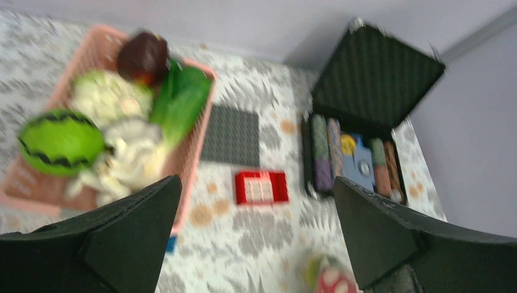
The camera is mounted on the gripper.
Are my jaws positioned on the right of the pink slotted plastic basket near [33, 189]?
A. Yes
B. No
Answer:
A
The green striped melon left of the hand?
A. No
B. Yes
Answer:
B
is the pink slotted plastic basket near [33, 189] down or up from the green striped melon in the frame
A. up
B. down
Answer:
B
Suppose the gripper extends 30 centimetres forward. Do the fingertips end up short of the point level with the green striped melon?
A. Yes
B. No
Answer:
B
